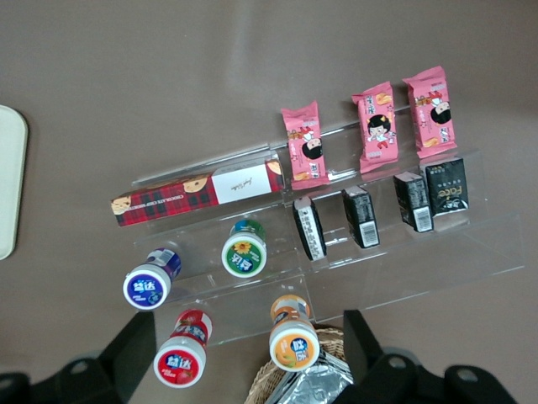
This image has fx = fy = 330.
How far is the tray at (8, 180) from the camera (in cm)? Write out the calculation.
Physical size ≈ 24.0 cm
Opposite edges: (14, 109), (14, 250)
Size in the image = 250 - 109 = 141 px
Depth = focal length · physical size / size in the image = 330 · 24.0 / 141 = 56.2 cm
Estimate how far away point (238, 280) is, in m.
0.445
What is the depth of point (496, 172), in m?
0.545
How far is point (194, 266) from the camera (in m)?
0.527
